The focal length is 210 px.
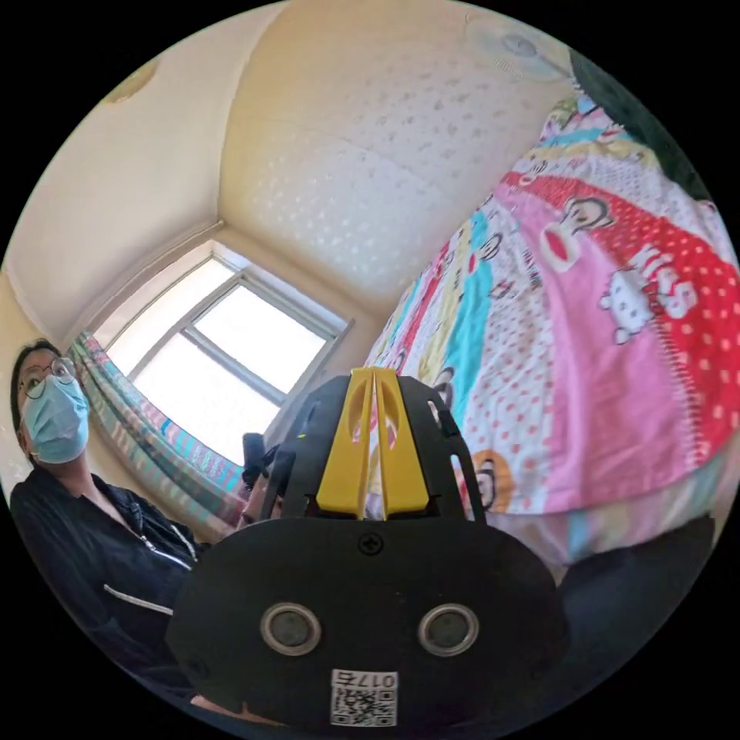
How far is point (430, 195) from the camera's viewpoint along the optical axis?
120.8 centimetres

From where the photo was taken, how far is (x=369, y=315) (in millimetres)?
2313

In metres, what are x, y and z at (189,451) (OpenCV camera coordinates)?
(-1.201, 0.492, 1.090)

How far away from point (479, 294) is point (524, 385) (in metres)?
0.355

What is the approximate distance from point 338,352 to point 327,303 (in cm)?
58.6

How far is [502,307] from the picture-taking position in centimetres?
34.7

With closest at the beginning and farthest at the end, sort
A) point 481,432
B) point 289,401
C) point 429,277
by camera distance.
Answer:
point 481,432
point 429,277
point 289,401

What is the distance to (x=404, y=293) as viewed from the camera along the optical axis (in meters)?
1.990

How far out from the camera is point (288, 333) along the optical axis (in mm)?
2125

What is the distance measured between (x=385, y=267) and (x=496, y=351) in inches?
73.10

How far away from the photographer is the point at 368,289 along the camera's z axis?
7.000 ft

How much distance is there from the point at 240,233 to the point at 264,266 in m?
0.711

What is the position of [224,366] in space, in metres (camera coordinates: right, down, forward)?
(-1.310, -0.099, 1.699)

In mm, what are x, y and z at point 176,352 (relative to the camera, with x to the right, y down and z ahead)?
(-1800, -231, 1523)

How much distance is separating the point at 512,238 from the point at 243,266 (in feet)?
8.709

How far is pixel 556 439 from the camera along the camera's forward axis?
12.8 cm

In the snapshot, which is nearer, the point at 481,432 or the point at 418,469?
the point at 418,469

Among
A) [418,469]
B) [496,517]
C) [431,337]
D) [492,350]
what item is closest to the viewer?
[418,469]

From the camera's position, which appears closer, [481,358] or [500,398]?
[500,398]

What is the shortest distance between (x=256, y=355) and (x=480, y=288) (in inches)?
77.10

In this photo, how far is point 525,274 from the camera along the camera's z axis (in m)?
0.336

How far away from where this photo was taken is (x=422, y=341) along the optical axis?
26.03 inches

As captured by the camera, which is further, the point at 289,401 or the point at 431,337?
the point at 289,401
